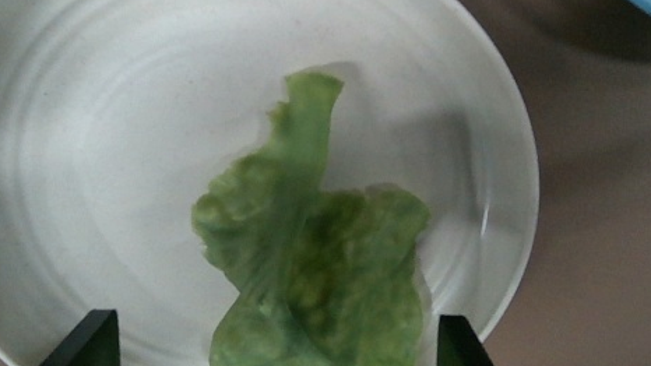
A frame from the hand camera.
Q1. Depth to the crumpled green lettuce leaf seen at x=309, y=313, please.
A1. The depth of the crumpled green lettuce leaf seen at x=309, y=313 is 17.2 cm.

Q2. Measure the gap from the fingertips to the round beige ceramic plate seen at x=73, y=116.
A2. Right now, the round beige ceramic plate seen at x=73, y=116 is 9.9 cm from the gripper tips.

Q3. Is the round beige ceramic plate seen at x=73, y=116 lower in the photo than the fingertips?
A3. No.

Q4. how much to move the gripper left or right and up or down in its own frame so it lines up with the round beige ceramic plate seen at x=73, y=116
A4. Aligning the claw with the round beige ceramic plate seen at x=73, y=116 in the tool frame takes 7.0 cm to the left and 6.7 cm up.

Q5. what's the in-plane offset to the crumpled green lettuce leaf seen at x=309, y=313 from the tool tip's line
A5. To center the crumpled green lettuce leaf seen at x=309, y=313 on the tool axis, the gripper moves 0.9 cm to the right and 0.5 cm up.

